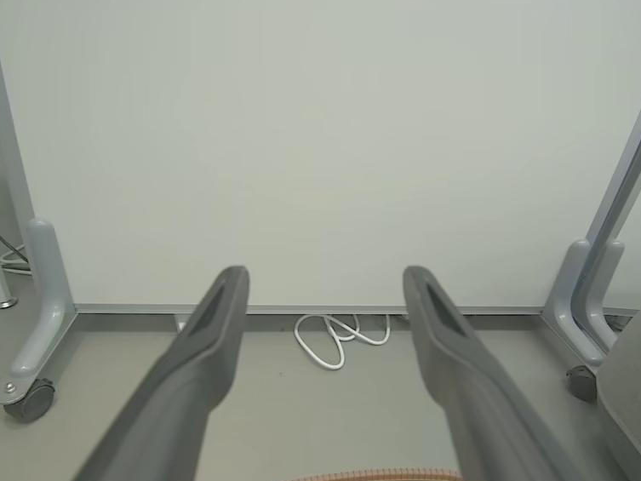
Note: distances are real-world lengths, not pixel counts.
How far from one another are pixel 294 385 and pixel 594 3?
29.35 inches

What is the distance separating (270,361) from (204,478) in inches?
9.24

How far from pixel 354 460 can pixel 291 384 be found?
17.3 centimetres

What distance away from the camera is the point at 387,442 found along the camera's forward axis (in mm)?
635

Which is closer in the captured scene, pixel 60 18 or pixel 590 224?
pixel 60 18

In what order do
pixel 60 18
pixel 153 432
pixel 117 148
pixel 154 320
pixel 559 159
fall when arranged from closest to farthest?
pixel 153 432 < pixel 60 18 < pixel 117 148 < pixel 559 159 < pixel 154 320

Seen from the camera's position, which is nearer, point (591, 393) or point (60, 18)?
point (60, 18)

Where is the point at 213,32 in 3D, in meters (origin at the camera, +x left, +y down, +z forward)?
(0.139, -0.272, 0.555)

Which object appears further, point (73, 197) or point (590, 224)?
point (590, 224)

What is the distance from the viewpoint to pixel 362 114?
2.041 ft

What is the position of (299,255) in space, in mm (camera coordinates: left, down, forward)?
(36, 26, 733)

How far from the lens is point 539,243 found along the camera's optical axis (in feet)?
2.507

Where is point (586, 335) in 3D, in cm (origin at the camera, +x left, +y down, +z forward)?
(-54.1, 19.4, 81.4)

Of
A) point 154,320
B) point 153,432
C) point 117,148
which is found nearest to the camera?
point 153,432

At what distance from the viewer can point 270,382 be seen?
28.43 inches

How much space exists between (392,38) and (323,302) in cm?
45.9

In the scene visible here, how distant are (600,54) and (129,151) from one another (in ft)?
2.349

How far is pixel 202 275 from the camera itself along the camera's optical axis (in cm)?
73.5

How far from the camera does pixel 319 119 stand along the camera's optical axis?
621 millimetres

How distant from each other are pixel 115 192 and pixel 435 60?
51.5cm

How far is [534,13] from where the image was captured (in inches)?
22.44

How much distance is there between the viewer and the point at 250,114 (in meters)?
0.610

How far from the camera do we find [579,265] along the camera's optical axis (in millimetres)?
791
